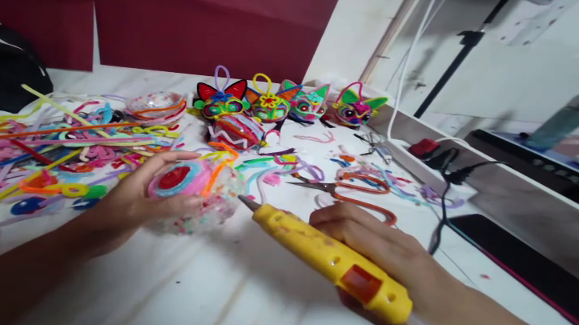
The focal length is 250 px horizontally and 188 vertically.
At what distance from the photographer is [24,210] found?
0.238 meters

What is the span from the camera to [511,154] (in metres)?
1.029

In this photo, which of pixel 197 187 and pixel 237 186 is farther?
pixel 237 186

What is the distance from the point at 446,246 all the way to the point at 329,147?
26.0 cm

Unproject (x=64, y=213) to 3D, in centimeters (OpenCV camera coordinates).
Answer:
(-25.2, 7.8, 26.1)

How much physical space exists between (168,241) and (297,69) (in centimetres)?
55.8

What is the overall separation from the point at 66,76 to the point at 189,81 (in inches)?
10.87

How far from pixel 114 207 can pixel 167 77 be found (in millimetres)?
463

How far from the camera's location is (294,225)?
18.9cm

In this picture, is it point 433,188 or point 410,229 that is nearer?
point 410,229

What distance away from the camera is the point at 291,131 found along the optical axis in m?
0.565

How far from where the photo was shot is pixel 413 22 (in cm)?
59.6

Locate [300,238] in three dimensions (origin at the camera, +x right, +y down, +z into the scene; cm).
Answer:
(0.4, 6.3, 18.3)

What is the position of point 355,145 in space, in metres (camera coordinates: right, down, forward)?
(0.138, -0.053, 0.580)

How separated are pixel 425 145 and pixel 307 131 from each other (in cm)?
22.3

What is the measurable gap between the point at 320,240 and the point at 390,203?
0.286 metres

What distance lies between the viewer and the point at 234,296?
0.264 metres

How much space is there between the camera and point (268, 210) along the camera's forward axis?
0.653 feet

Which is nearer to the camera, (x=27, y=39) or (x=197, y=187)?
(x=197, y=187)

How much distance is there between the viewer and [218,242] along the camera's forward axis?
0.978 ft

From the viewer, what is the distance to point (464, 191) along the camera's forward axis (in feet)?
1.581
